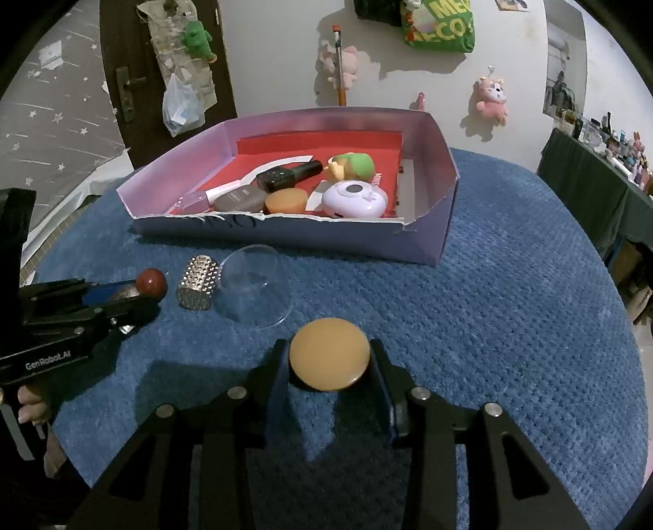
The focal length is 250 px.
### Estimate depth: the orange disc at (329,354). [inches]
Looks like 4.3 in.

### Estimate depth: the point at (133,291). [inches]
Looks like 5.7 in.

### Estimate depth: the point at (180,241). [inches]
Looks like 8.4 in.

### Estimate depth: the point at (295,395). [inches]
Looks like 4.5 in.

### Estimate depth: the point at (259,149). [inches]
Looks like 13.3 in.

